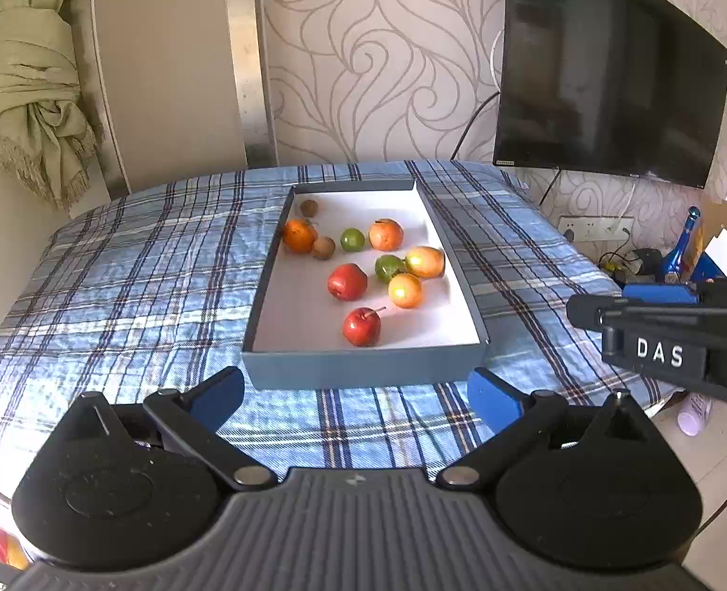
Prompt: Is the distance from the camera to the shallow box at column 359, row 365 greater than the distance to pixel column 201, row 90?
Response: No.

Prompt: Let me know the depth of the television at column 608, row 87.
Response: About 54.0 centimetres.

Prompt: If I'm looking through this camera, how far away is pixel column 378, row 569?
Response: About 3.9 centimetres.

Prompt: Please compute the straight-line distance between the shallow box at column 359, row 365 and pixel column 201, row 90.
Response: About 59.1 centimetres.

